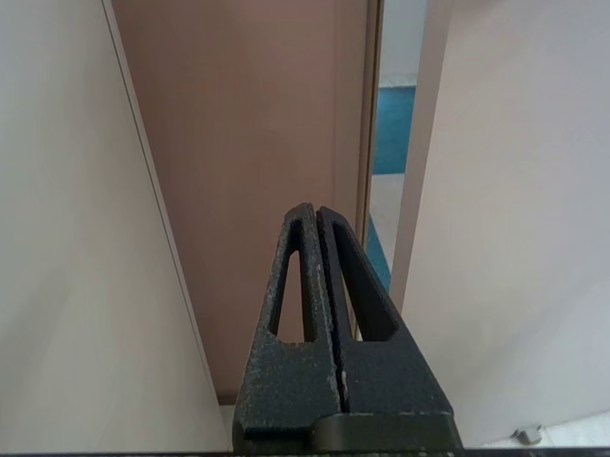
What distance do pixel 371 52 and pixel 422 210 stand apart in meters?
0.22

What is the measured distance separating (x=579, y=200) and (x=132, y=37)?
2.135ft

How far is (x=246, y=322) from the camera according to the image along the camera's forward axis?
0.83 meters

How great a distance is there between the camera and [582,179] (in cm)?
58.2

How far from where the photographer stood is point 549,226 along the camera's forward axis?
2.040ft

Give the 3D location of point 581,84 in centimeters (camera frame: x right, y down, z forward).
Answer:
(31.9, -16.7, 49.4)

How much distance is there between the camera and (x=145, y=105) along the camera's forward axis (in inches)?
22.01

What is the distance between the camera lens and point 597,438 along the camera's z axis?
0.91m

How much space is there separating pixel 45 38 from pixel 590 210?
0.70m

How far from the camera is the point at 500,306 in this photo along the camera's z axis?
0.70 metres

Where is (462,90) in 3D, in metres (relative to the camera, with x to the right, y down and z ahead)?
(0.178, -0.157, 0.479)

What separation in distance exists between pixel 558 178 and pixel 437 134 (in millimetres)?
201

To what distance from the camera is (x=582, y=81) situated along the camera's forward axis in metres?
0.49

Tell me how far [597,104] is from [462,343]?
427 mm

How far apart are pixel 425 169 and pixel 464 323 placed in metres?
0.32

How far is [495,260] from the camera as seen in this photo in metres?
0.64

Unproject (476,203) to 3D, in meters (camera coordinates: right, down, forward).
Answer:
(0.233, -0.034, 0.574)

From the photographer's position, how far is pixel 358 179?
2.176 ft
